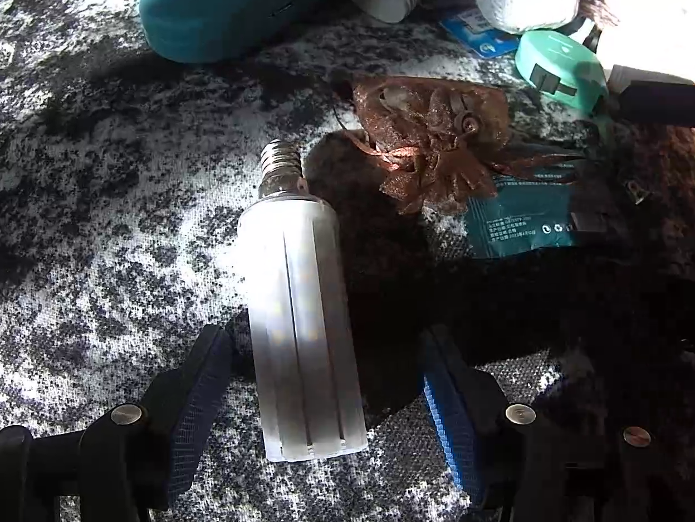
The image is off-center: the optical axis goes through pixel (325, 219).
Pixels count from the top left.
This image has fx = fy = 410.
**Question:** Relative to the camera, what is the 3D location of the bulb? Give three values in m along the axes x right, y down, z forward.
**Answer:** -0.005, 0.033, 0.092

